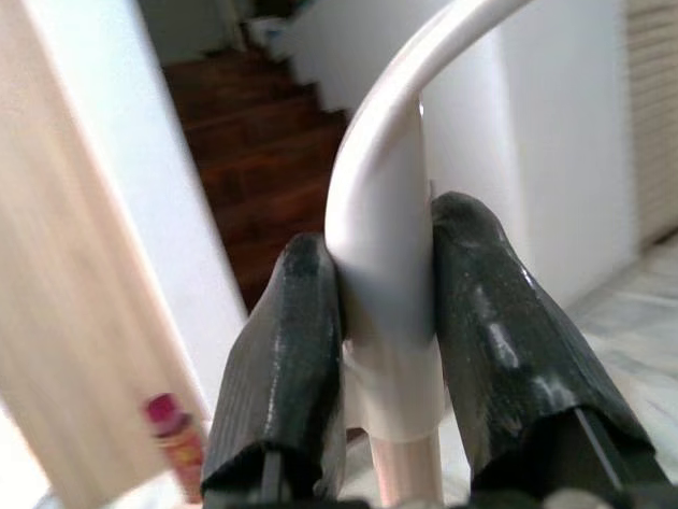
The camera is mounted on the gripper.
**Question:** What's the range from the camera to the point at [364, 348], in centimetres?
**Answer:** From the viewpoint of this photo, the point at [364, 348] is 9 cm away.

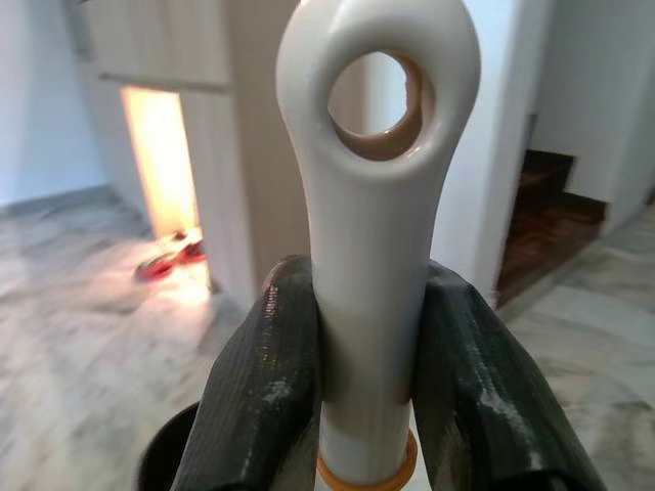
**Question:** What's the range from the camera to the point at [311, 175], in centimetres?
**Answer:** From the viewpoint of this photo, the point at [311, 175] is 7 cm away.

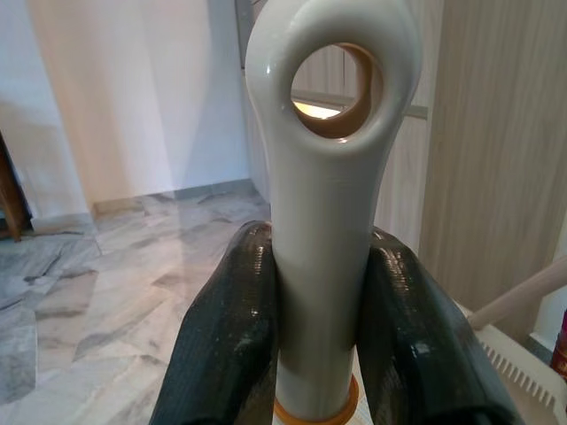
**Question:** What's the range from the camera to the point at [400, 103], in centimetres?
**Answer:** From the viewpoint of this photo, the point at [400, 103] is 6 cm away.

